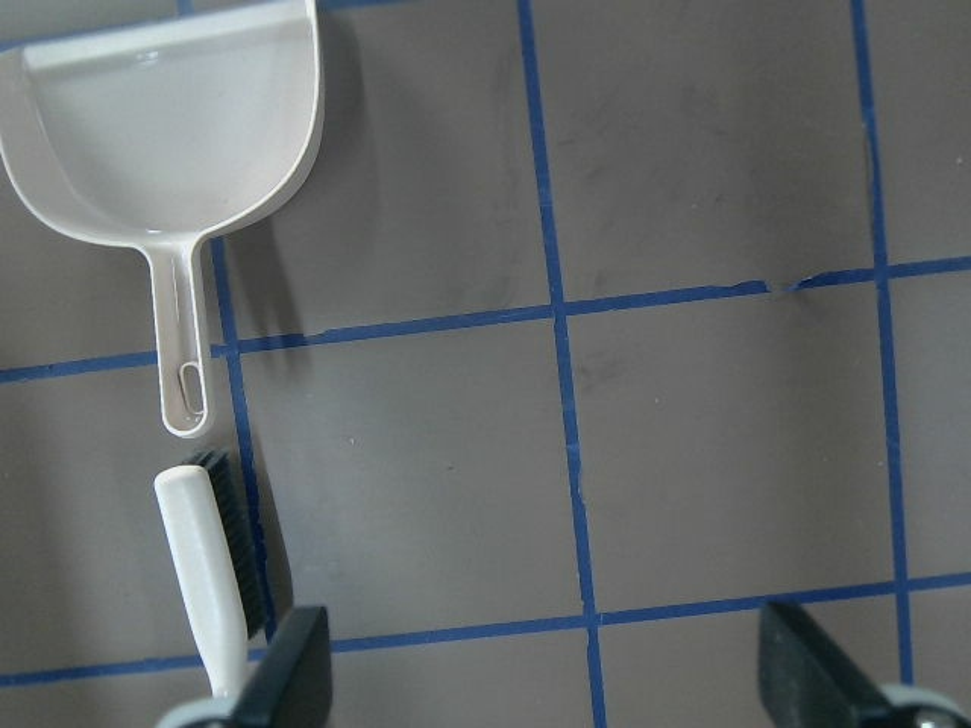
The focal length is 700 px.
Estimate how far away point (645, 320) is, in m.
0.514
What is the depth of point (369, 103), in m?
0.504
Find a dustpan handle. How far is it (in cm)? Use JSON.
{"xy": [179, 334], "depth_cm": 45.9}
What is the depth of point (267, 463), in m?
0.526
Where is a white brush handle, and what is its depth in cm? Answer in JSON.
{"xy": [184, 489], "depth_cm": 47.3}
